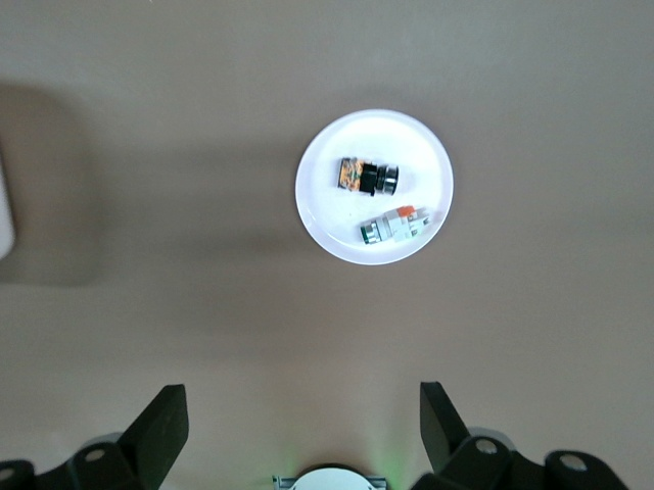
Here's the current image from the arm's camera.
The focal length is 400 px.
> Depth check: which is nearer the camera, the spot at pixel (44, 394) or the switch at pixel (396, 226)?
The switch at pixel (396, 226) is the nearer one.
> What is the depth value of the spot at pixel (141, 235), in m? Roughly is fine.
The spot at pixel (141, 235) sits about 0.51 meters away.
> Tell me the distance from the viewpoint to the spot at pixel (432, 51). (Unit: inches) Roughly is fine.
Approximately 17 inches.
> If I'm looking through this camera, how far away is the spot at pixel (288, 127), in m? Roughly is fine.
0.46 meters or so.
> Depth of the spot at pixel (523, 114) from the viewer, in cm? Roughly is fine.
Roughly 45 centimeters from the viewpoint.
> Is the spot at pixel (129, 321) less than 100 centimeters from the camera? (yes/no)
Yes
